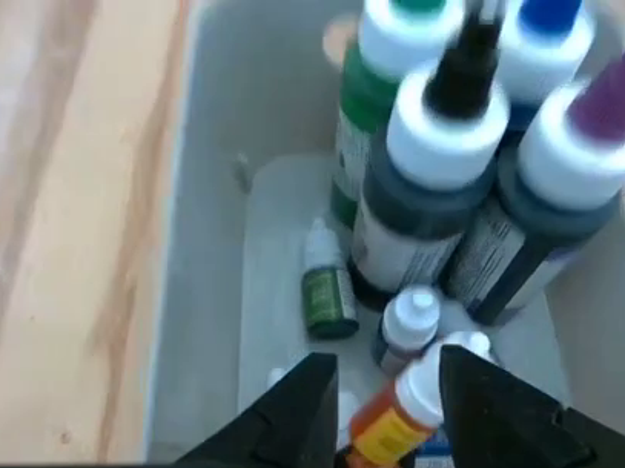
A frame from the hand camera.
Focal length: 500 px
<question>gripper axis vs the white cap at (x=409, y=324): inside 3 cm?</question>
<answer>Yes</answer>
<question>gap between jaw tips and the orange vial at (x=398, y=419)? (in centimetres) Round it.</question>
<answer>3</answer>
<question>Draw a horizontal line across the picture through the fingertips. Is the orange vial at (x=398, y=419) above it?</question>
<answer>No</answer>
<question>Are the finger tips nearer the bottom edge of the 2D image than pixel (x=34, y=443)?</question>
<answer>No</answer>
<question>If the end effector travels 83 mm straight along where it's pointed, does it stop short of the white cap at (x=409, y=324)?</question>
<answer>No</answer>
